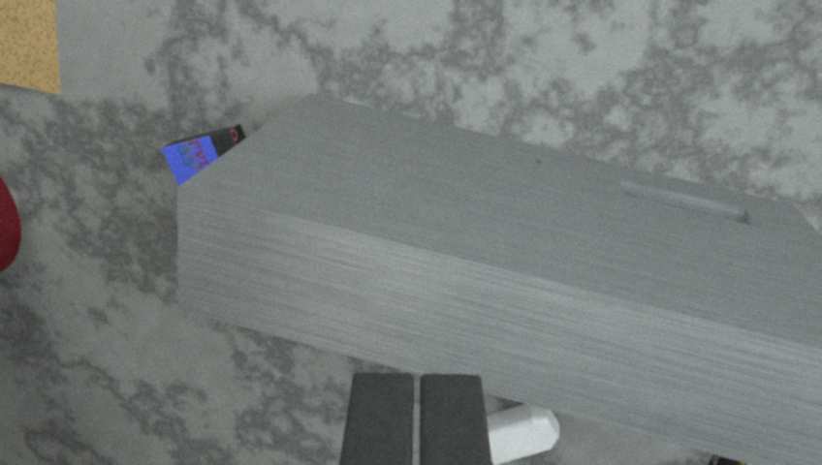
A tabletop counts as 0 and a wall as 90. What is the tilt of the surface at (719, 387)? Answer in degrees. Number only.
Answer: 0
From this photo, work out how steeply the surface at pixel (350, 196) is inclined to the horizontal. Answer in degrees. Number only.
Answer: 90
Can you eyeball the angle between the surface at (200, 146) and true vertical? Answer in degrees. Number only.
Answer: 90
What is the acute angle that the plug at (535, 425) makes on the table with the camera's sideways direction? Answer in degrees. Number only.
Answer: 32
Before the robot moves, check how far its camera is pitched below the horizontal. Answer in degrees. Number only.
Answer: 61
